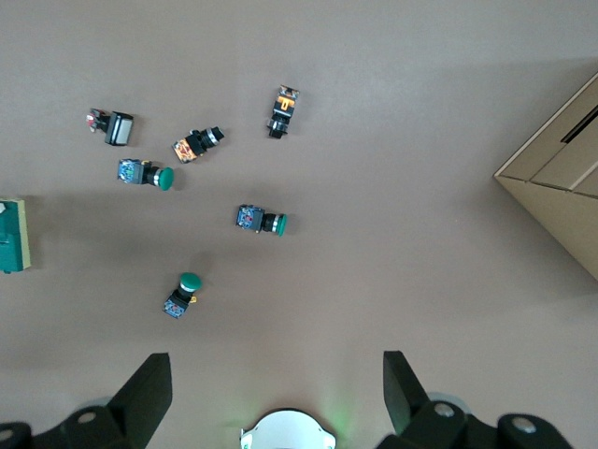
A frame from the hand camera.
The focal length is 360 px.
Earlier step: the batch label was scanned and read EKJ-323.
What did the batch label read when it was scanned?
The batch label read EKJ-323.
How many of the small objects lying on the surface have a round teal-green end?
Three of the small objects have a round teal-green end.
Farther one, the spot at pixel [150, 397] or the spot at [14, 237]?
Farther: the spot at [14, 237]
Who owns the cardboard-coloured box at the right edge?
Can't tell from the photo.
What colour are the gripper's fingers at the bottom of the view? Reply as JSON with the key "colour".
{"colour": "black"}
